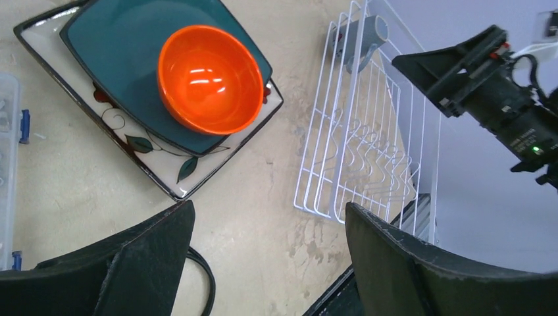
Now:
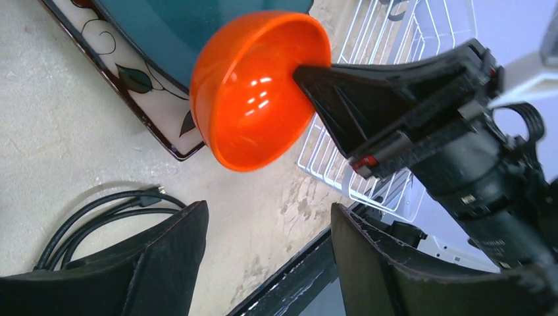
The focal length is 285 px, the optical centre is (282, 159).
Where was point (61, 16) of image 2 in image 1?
[89, 109]
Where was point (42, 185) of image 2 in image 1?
[76, 235]
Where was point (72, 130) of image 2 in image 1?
[98, 190]
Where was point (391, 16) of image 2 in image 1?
[351, 71]
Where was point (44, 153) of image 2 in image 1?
[78, 209]
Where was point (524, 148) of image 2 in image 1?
moved
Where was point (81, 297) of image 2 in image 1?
on the gripper
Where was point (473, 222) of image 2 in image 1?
moved
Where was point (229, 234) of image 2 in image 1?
[240, 278]
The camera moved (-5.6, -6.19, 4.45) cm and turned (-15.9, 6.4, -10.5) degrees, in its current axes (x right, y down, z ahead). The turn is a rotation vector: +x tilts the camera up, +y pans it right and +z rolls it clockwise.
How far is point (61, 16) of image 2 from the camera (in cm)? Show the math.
Match in image 1: (89, 109)
Lens distortion: small
Corrected for the turn = (89, 109) rotated by (15.9, -6.4, 10.5) degrees = (34, -36)
Shift in y = -36 - 16 = -52 px
Pixels from centre = -36 - 159 = -195 px
Depth = (focal length * move down - pixels from centre * move ahead) / shift = (285 * (-6.19) - (-195) * 4.45) / (-52) = (-1764.15 - (-867.75)) / (-52) = -896.4 / (-52) = 17.2 cm
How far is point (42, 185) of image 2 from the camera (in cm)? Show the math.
Match in image 1: (76, 235)
Lens distortion: small
Corrected for the turn = (76, 235) rotated by (15.9, -6.4, 10.5) degrees = (23, 113)
Shift in y = 113 - 185 = -72 px
Pixels from centre = 113 - 159 = -46 px
Depth = (focal length * move down - pixels from centre * move ahead) / shift = (285 * (-6.19) - (-46) * 4.45) / (-72) = (-1764.15 - (-204.7)) / (-72) = -1559.45 / (-72) = 21.7 cm
